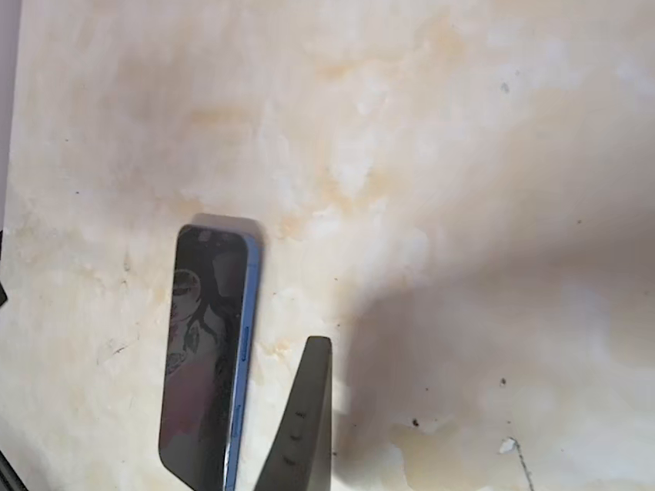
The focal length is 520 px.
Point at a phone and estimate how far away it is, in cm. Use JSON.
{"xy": [215, 271], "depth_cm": 29.4}
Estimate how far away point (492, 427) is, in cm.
18.9
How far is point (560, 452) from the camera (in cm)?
17.3
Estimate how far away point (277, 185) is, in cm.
27.2
